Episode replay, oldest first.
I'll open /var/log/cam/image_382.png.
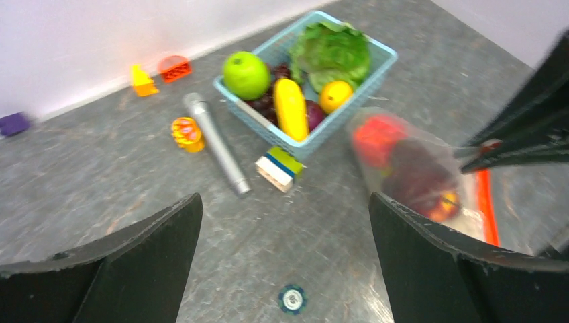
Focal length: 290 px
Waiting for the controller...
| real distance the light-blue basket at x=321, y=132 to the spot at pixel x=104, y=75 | 47.9 centimeters |
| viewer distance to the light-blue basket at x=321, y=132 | 49.1 centimeters |
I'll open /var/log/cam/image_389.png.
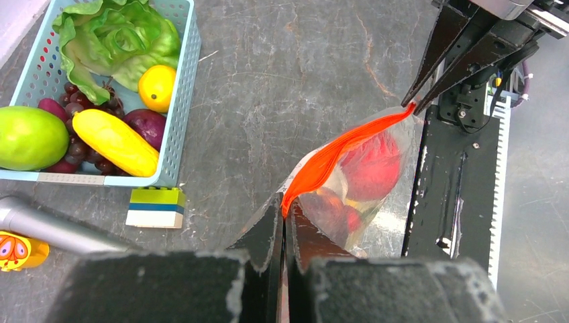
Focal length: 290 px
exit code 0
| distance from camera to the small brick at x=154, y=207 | 38.6 centimeters |
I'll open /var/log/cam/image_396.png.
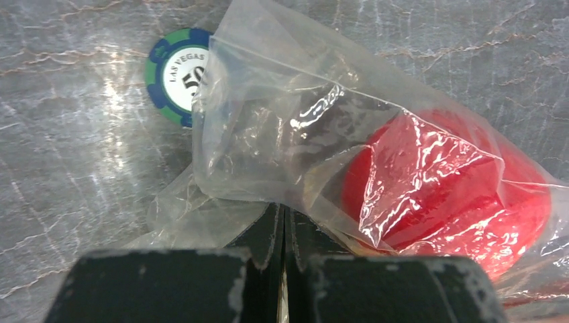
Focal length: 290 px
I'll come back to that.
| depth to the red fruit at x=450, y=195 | 12.4 centimeters |
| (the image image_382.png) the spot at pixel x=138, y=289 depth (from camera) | 8.6 centimeters |
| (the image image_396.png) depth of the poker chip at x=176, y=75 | 11.7 centimeters |
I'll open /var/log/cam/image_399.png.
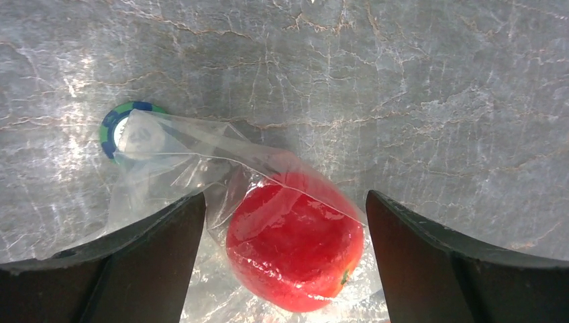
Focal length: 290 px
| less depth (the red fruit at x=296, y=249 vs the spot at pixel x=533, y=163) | The red fruit at x=296, y=249 |
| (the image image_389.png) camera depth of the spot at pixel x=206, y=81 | 48.4 centimeters |
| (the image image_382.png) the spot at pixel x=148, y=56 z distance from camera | 63.4 centimeters |
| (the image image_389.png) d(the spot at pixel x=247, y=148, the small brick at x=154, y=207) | 15.5 centimeters |
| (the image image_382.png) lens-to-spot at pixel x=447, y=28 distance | 72.8 centimeters |
